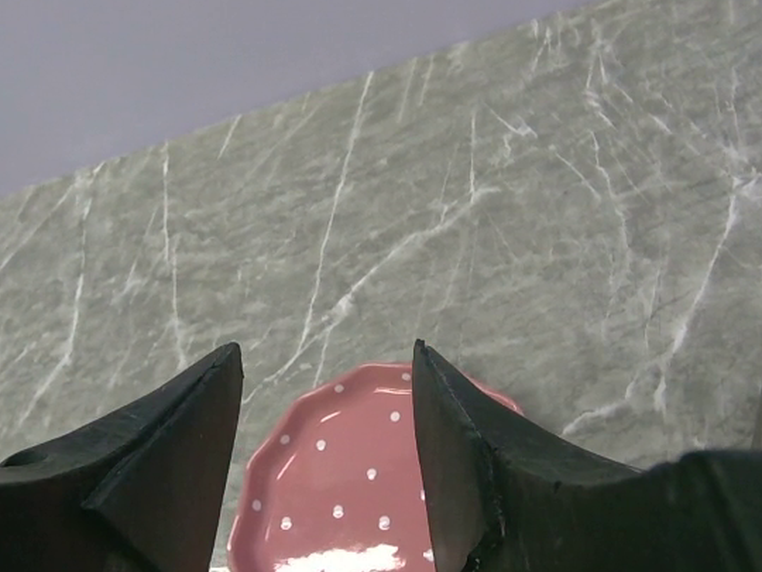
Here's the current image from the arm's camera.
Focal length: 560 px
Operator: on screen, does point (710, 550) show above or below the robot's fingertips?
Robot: below
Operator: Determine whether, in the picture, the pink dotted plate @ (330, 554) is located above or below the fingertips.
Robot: below
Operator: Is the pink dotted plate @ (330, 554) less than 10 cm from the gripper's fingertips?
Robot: no
